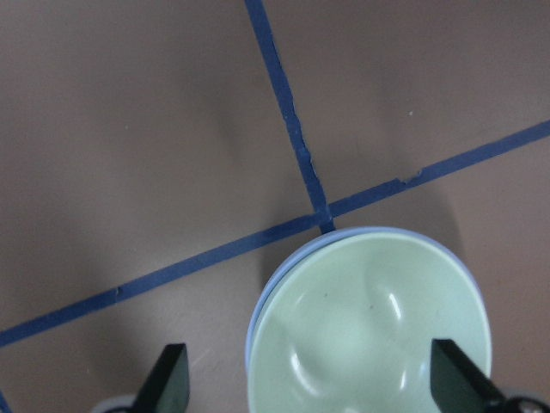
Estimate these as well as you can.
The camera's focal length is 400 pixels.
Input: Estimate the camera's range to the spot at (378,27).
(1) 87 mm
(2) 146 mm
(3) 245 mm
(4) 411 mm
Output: 3
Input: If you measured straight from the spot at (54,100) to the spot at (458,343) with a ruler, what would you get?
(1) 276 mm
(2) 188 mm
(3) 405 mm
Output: 1
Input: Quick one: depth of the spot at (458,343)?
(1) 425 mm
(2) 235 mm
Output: 2
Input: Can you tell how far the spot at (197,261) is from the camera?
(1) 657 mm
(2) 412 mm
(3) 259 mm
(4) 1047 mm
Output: 3
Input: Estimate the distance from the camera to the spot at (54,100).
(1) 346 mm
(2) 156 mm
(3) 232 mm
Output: 3
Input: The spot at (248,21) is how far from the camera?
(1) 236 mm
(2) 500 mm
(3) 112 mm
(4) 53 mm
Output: 1
